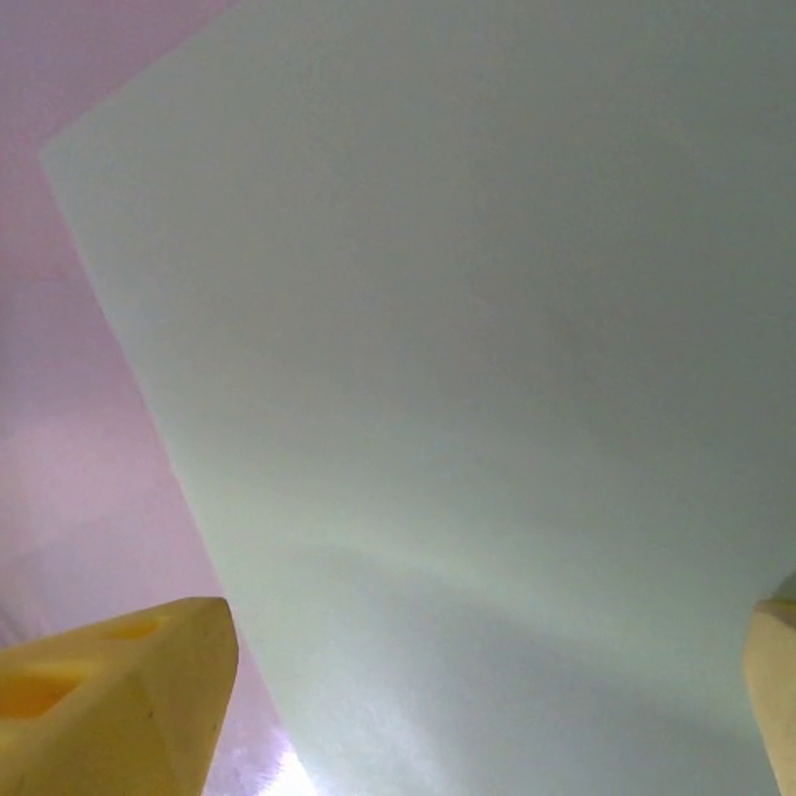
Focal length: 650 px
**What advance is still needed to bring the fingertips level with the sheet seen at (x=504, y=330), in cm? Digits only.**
2.1

